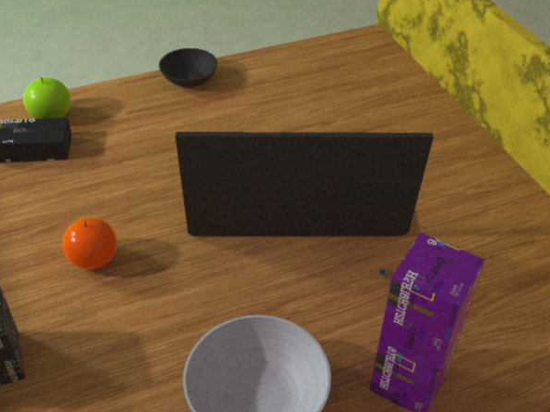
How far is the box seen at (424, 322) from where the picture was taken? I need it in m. 0.696m.
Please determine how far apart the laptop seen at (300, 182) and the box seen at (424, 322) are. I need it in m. 0.282m.
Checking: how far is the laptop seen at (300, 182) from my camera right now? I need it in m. 0.908m.
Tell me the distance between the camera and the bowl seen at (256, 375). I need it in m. 0.833m.
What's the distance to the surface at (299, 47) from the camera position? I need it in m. 1.350m.
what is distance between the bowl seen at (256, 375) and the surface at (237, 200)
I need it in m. 0.232m.
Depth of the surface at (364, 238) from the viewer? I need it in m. 0.997m.
